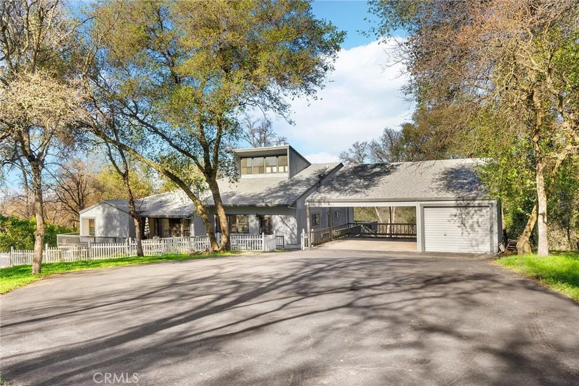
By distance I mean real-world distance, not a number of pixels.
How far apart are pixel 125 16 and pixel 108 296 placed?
15430mm

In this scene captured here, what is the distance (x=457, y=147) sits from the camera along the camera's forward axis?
2559 cm

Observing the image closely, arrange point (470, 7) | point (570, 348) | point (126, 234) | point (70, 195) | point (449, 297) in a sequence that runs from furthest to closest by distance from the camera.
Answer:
1. point (70, 195)
2. point (126, 234)
3. point (470, 7)
4. point (449, 297)
5. point (570, 348)

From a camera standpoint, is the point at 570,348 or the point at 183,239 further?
the point at 183,239

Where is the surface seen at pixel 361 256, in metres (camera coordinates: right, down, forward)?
(3.42, 3.00, 17.81)

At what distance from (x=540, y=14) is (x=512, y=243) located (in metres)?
13.8

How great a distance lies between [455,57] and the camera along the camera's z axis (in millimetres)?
15211

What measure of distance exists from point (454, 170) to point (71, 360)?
23.9 metres

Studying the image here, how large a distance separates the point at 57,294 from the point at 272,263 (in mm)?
7198

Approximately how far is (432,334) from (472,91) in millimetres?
11446

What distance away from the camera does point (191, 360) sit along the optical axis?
17.5 feet

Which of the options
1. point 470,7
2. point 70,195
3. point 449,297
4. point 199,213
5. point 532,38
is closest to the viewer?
point 449,297

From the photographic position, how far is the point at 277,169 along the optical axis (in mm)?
31984

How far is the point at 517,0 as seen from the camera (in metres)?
11.7

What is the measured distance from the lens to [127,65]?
20203 millimetres

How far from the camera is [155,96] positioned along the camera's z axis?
64.3ft

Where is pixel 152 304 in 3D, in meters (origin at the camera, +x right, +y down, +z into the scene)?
(-3.11, 2.53, 8.52)

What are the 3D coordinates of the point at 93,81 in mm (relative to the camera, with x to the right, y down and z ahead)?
(-10170, -5812, 19500)

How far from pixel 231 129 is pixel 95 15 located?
8.17 m

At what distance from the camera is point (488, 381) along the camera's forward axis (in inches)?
183

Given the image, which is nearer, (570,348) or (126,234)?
(570,348)

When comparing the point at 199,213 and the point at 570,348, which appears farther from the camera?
the point at 199,213

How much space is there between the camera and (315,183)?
2862 centimetres
